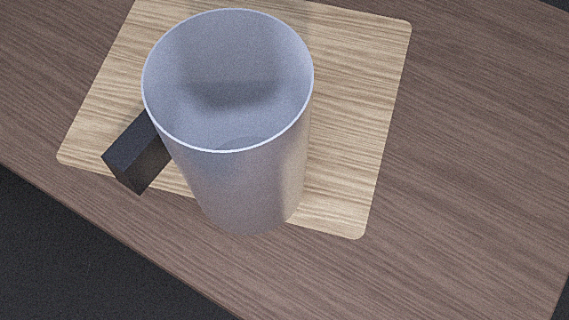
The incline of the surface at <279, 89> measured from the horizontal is 88°.
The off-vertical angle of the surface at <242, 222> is 3°.
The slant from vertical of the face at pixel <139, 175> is 0°.
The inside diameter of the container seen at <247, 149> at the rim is 5.0 in.
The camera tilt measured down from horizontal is 64°.
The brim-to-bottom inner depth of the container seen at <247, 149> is 7.9 in.
